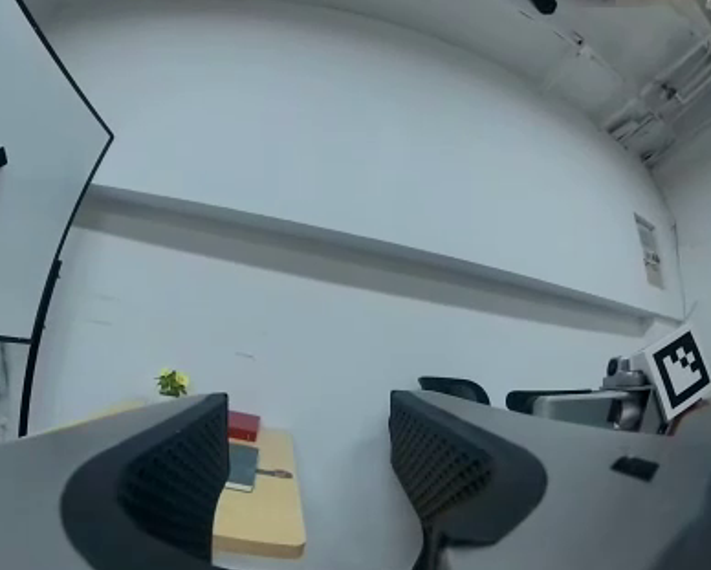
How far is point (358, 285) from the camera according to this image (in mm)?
1124

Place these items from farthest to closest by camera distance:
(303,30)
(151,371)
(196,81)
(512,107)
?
(512,107) → (303,30) → (196,81) → (151,371)

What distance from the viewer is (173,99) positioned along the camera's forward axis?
0.930 m

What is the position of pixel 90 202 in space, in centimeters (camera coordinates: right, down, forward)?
(-119.5, -35.8, 88.8)

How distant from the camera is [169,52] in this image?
976 millimetres

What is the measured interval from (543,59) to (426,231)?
1.890m

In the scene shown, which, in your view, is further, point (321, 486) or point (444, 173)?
point (444, 173)

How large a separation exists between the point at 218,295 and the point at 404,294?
0.748 m

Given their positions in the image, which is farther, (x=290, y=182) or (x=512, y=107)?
(x=512, y=107)

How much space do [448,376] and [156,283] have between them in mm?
1256

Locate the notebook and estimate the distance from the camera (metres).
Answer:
(246, 468), 0.567 metres

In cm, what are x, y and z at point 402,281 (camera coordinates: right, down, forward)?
(19.9, -1.4, 117.6)

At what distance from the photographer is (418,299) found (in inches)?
46.44

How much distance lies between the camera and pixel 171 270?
948 mm

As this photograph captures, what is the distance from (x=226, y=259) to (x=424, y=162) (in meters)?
0.949

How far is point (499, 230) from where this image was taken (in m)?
1.186

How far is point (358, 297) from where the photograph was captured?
111.4 cm

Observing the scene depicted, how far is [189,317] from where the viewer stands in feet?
3.066
